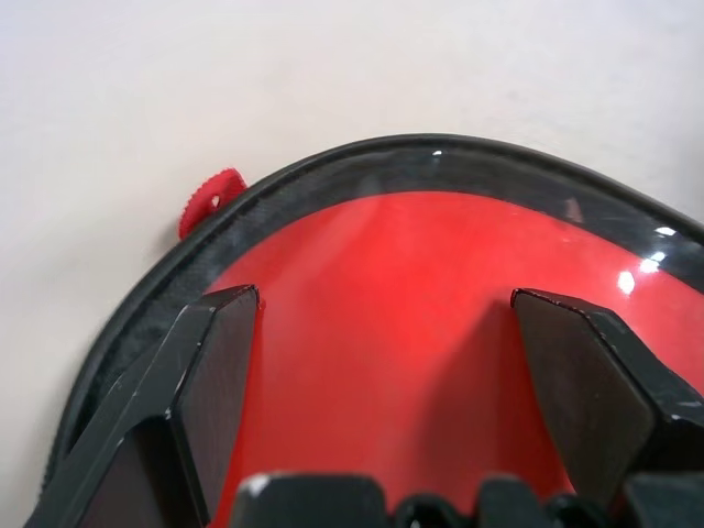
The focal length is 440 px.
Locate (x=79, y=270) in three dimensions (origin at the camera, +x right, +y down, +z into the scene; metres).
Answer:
(-0.069, 0.001, 0.109)

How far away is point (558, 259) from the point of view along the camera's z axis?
0.399 ft

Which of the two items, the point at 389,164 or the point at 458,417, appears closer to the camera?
the point at 458,417

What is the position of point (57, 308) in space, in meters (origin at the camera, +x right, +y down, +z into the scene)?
(-0.070, 0.010, 0.102)

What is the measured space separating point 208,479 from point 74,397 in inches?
1.61

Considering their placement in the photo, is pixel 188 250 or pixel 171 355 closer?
pixel 171 355

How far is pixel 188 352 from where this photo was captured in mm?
67

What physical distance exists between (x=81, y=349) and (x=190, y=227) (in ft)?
0.124

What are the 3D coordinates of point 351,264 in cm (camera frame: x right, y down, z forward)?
(0.0, 0.0, 11.4)

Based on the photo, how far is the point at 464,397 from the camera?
0.320 ft

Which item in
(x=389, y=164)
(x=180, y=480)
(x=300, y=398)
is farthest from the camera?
(x=389, y=164)

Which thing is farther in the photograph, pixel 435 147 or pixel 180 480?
pixel 435 147

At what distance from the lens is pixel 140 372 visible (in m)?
0.064

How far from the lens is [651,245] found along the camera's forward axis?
0.414 feet

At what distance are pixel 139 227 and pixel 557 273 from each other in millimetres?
115

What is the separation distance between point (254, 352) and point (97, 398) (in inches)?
1.27

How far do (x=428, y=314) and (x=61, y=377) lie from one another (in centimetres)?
8.4

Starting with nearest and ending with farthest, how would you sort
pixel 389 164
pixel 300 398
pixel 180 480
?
pixel 180 480, pixel 300 398, pixel 389 164

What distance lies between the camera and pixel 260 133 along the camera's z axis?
0.478 ft

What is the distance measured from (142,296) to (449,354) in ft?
0.235

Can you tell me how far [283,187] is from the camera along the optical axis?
0.118 metres

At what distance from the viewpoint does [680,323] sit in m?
0.116

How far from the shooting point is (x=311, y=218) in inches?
4.71
